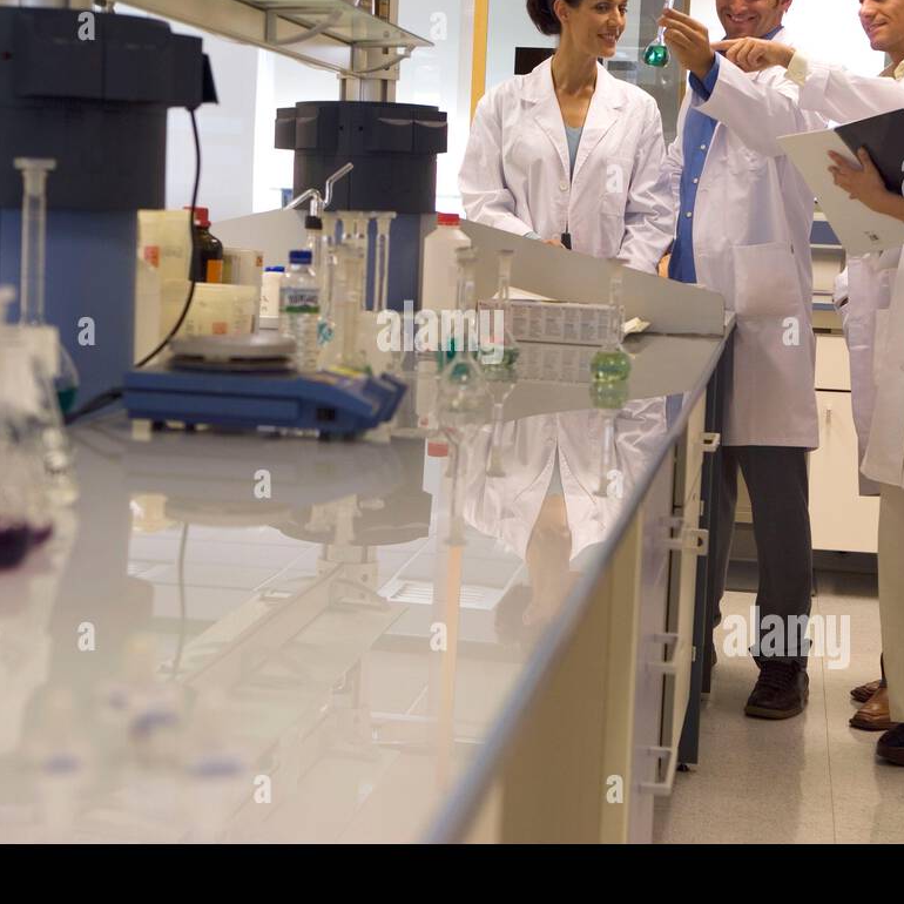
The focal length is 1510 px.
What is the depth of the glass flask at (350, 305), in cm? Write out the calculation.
Edge pixels: (349, 239), (348, 371)
Real size: about 17.4 cm
Size in the image = sqrt((349 - 348)^2 + (371 - 239)^2) = 132 px
Depth = focal length * real size / size in the image = 1510 * 17.4 / 132 = 199.0 cm
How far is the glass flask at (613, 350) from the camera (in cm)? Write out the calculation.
Edge pixels: (614, 265), (614, 385)
Real size: about 18.1 cm
Size in the image = 385 - 265 = 120 px
Depth = focal length * real size / size in the image = 1510 * 18.1 / 120 = 227.8 cm
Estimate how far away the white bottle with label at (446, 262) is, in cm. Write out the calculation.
Edge pixels: (454, 212), (433, 311)
Real size: about 18.1 cm
Size in the image = sqrt((454 - 433)^2 + (311 - 212)^2) = 101 px
Depth = focal length * real size / size in the image = 1510 * 18.1 / 101 = 270.6 cm
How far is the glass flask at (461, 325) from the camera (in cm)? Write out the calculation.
Edge pixels: (461, 248), (461, 423)
Real size: about 23.6 cm
Size in the image = 423 - 248 = 175 px
Depth = focal length * real size / size in the image = 1510 * 23.6 / 175 = 203.6 cm
